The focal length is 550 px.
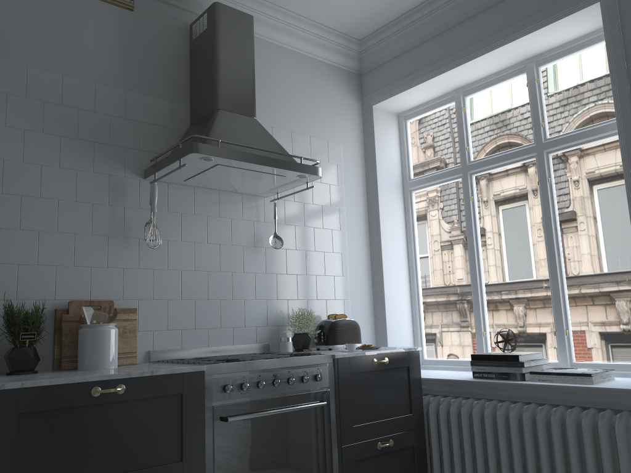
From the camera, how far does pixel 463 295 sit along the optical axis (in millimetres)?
3912

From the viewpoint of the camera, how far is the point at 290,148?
3778mm

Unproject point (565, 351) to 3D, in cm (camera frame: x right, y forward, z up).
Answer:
(151, 329, -69)

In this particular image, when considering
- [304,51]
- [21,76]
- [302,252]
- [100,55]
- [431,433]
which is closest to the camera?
[21,76]

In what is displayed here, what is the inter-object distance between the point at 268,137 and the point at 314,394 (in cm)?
146

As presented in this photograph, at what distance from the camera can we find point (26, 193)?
2648 mm

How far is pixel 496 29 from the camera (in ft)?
11.3

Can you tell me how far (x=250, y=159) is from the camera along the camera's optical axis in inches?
112

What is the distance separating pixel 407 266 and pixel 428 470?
151 centimetres

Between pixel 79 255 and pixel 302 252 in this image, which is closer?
pixel 79 255

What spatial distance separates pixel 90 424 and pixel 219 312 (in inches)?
47.0

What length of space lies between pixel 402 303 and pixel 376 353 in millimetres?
1066

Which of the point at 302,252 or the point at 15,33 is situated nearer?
the point at 15,33

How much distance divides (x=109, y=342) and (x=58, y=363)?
0.30 metres

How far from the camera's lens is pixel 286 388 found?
2.72 m

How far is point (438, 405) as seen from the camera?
132 inches

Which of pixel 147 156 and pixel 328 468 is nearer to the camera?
pixel 328 468

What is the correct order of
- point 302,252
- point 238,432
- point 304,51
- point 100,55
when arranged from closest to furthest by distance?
point 238,432 → point 100,55 → point 302,252 → point 304,51

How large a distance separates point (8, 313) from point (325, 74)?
2.72 metres

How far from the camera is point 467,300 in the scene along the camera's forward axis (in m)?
3.88

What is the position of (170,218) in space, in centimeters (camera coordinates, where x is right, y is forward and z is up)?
(-83, 312, 10)

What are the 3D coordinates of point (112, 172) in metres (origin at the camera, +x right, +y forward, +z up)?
(-1.09, 2.94, 0.34)

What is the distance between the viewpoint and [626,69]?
284 centimetres
